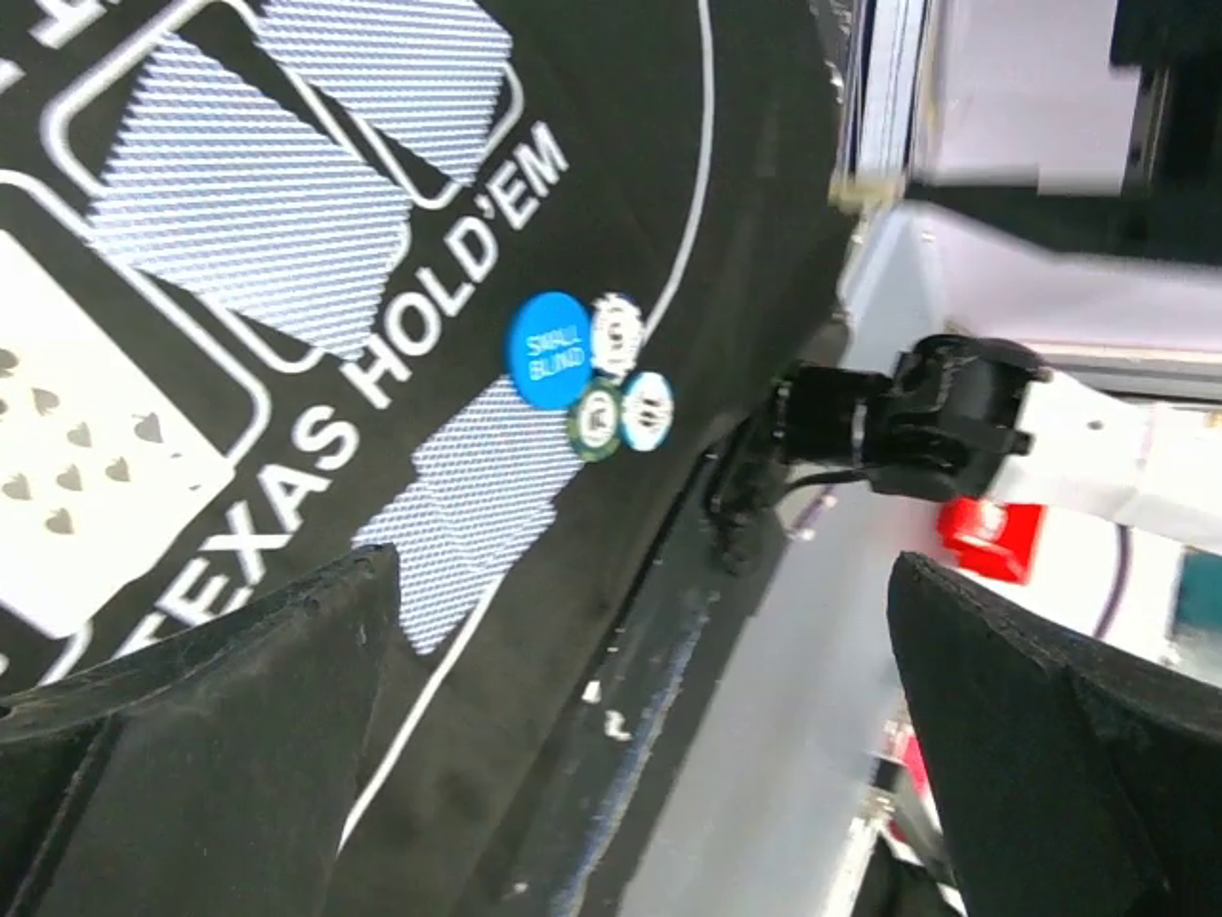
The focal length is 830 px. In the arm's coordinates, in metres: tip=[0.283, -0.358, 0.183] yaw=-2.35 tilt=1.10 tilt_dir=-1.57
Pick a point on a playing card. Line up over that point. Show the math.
Playing card: pixel (41, 469)
Spot straight below the gripper: (195, 462)
Error right in the picture ~ -0.038 m
Error up in the picture ~ 0.004 m
Picture right, in the arm's axes = (cos(yaw), sin(yaw)) = (cos(-2.35), sin(-2.35)) = (-0.703, -0.711)
Picture up, in the arm's axes = (-sin(yaw), cos(yaw)) = (0.711, -0.703)
Move = error right * picture right + error up * picture up = -0.038 * (-0.703, -0.711) + 0.004 * (0.711, -0.703) = (0.030, 0.024) m
Goal = tip + move = (0.283, -0.358) + (0.030, 0.024) = (0.313, -0.334) m
Length of the move = sqrt(0.030**2 + 0.024**2) = 0.038 m
Lined up before the move (within 0.02 m)? 0.038 >= 0.02, so no
